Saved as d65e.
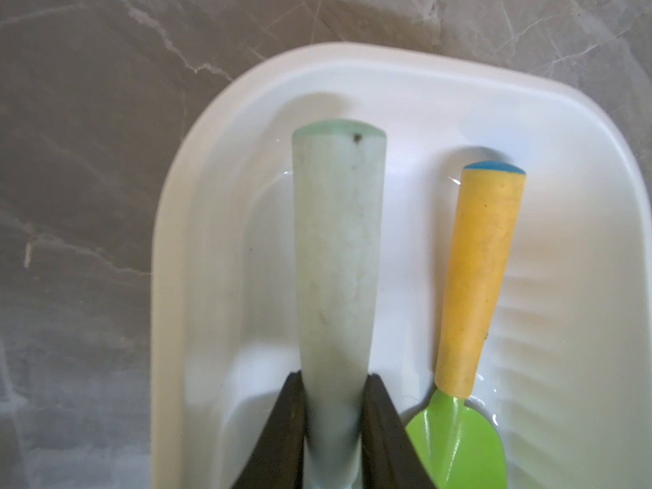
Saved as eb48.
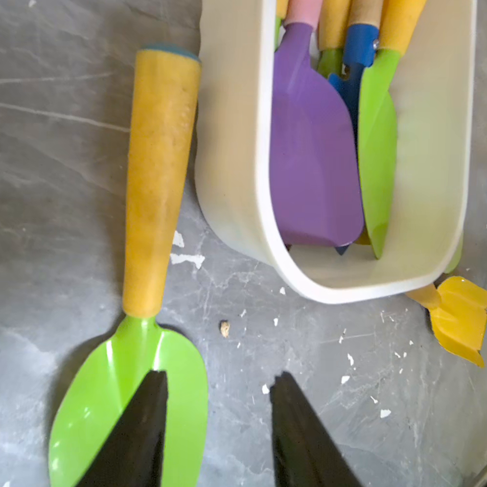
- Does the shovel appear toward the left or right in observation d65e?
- right
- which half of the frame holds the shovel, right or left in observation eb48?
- left
